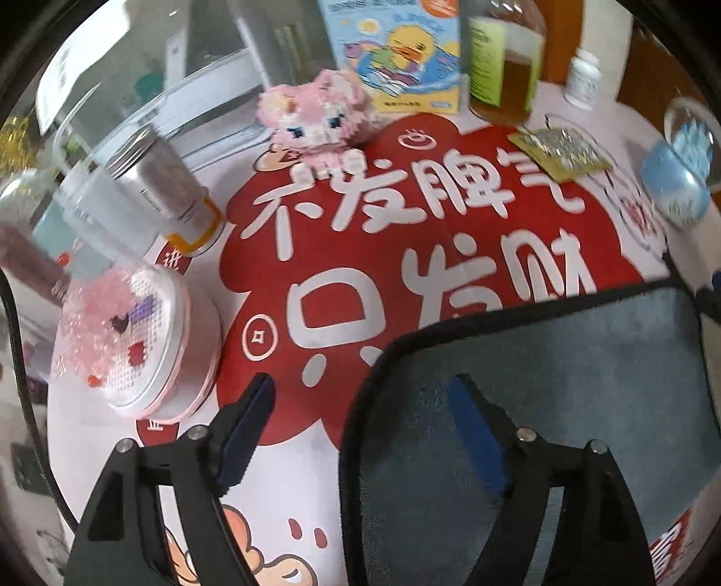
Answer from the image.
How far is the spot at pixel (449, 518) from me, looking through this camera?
~4 inches
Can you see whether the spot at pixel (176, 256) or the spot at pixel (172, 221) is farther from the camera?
The spot at pixel (176, 256)
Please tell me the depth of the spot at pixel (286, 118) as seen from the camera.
~6 inches
